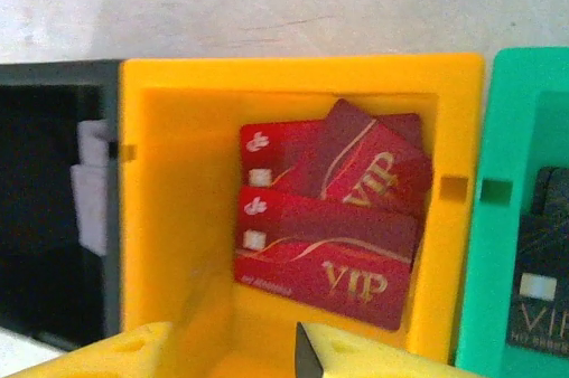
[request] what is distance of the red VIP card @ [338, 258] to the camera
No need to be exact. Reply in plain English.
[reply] The camera is separated from the red VIP card @ [338, 258] by 0.20m.
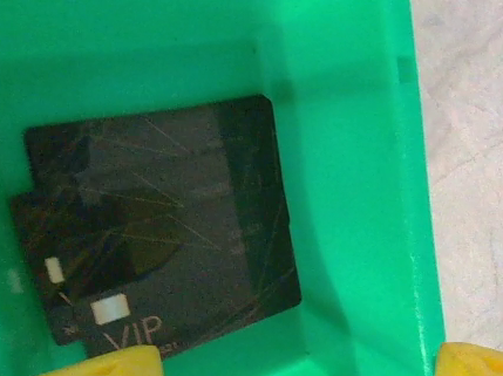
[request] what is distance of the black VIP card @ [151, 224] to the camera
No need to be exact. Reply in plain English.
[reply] The camera is separated from the black VIP card @ [151, 224] by 0.16m.
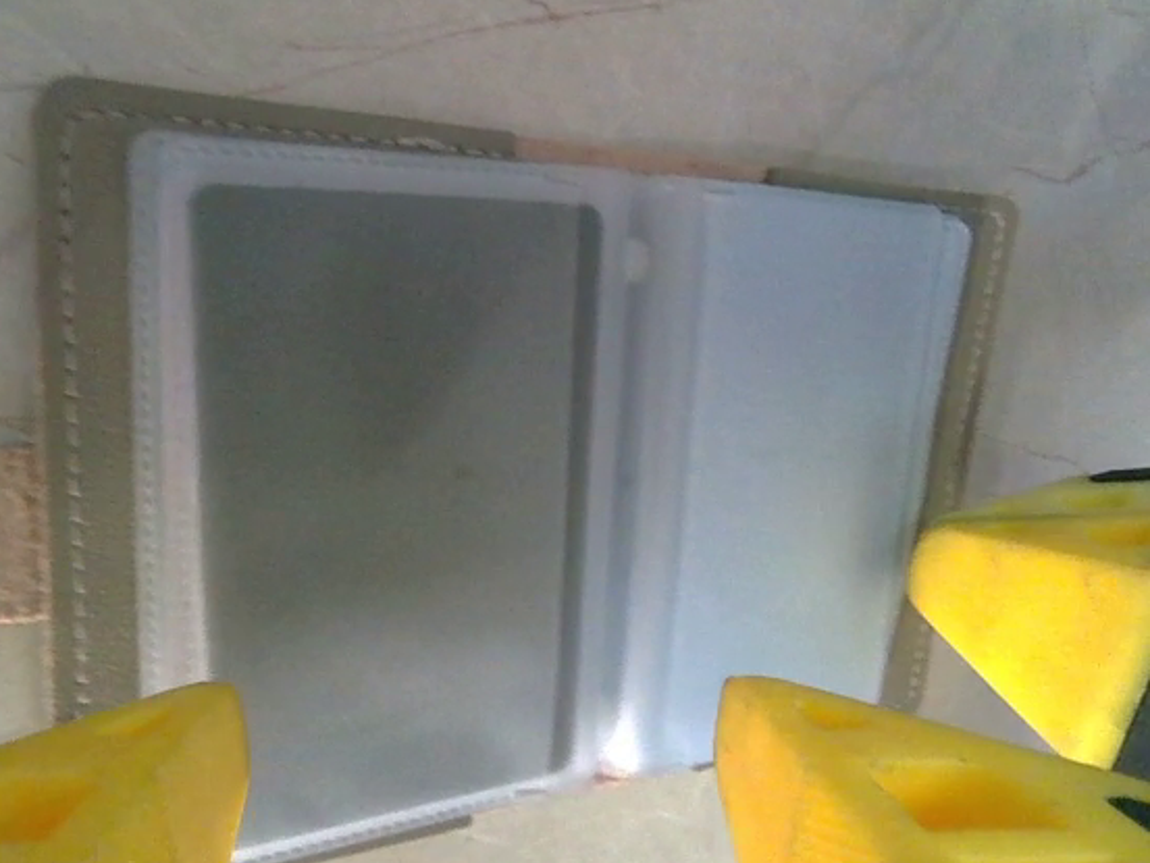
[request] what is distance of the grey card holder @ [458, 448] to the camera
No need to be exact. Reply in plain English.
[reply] The camera is separated from the grey card holder @ [458, 448] by 0.11m.
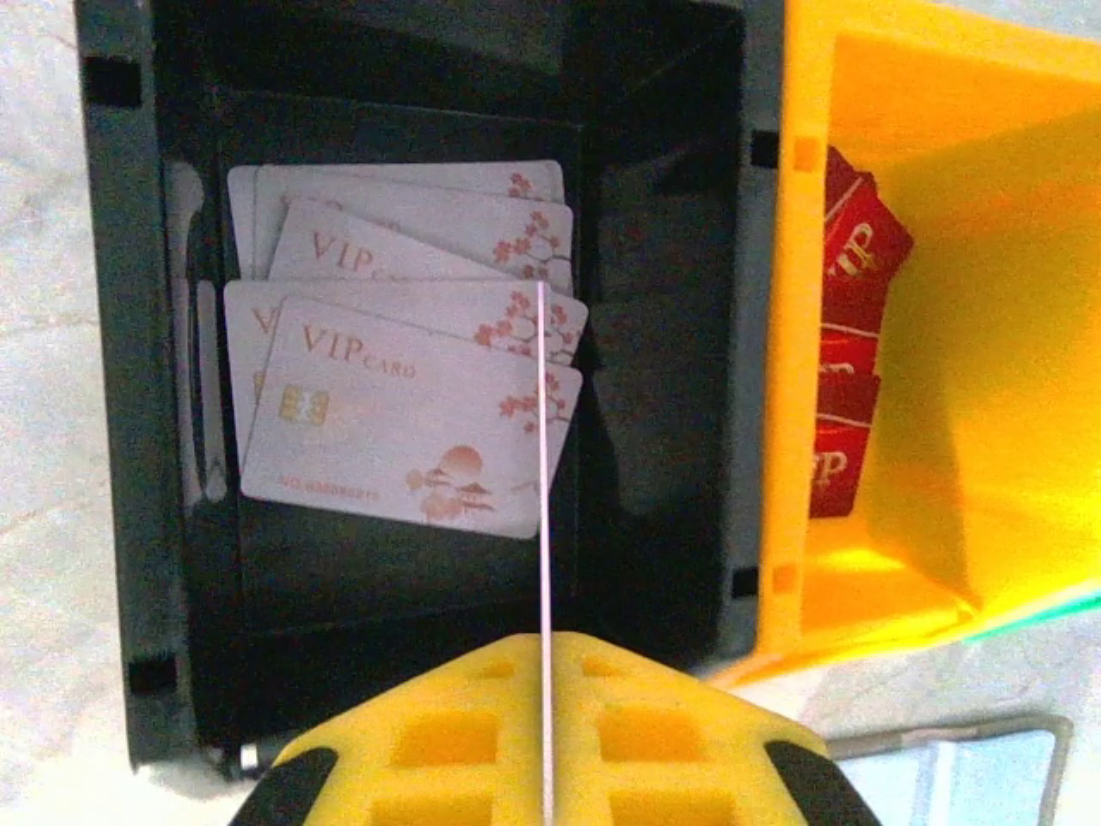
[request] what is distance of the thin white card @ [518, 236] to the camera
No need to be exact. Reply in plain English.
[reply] The camera is separated from the thin white card @ [518, 236] by 0.19m.
